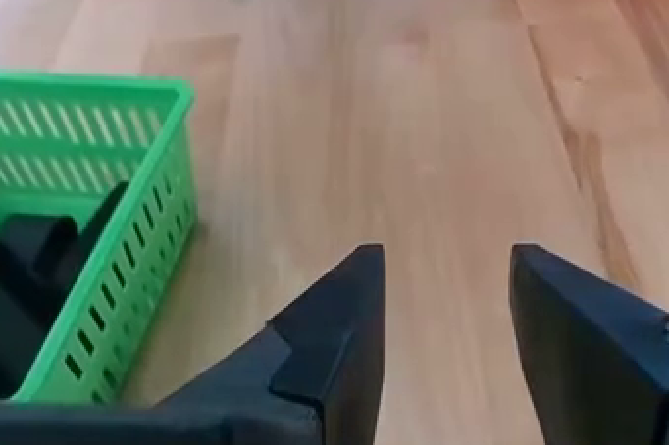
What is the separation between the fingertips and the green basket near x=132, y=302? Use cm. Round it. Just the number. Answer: 12
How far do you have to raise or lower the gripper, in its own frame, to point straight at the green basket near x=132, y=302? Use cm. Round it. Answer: 5 down
